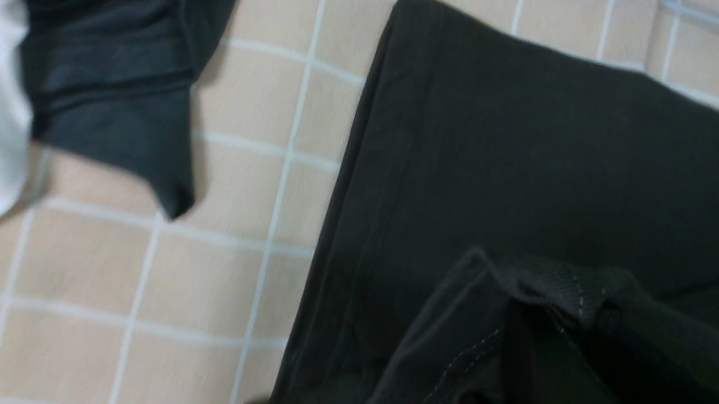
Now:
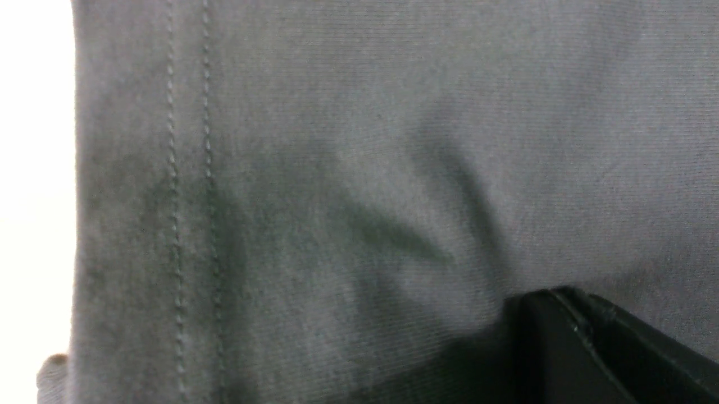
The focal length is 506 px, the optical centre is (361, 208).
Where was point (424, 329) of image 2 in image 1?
out of view
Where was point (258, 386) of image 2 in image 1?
out of view
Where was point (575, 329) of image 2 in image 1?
on the gripper
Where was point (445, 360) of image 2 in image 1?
out of view
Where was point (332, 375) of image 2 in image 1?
out of view
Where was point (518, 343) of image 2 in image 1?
on the gripper
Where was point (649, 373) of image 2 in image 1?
on the gripper
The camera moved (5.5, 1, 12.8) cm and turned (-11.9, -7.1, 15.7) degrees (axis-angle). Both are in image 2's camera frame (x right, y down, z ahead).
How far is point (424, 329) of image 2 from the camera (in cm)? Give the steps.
In image 1: out of view, so can't triangulate
Estimated depth ~ 9.7 cm
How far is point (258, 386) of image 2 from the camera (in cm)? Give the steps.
In image 1: out of view, so can't triangulate
Estimated depth ~ 8.4 cm
